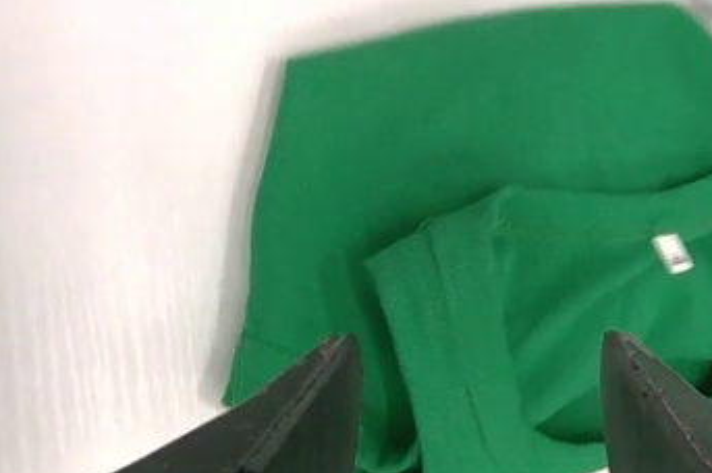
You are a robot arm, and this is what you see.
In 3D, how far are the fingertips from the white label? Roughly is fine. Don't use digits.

Twenty-three centimetres

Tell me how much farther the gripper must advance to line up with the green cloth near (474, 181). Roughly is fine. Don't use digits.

Sixteen centimetres

